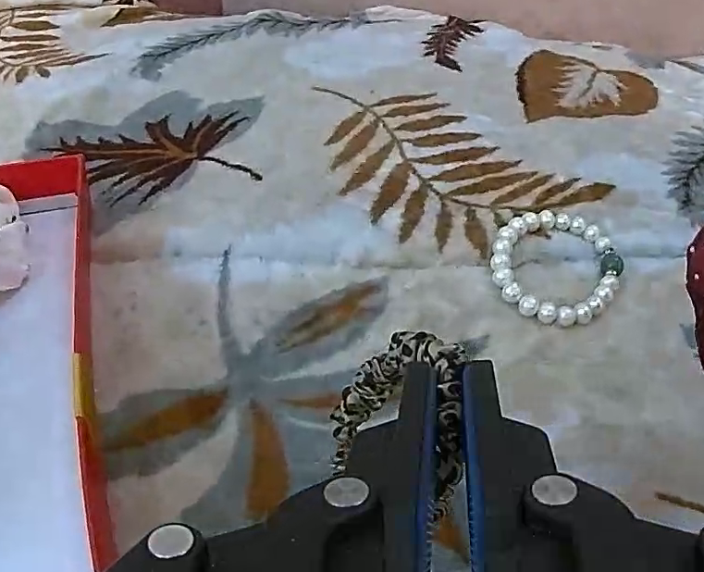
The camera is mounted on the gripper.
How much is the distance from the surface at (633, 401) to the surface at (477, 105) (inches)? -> 9.1
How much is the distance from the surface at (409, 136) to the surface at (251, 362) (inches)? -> 7.0
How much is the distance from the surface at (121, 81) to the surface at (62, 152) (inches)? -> 3.4
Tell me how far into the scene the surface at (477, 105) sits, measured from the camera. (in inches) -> 14.2
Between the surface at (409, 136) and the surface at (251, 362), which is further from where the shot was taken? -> surface at (409, 136)
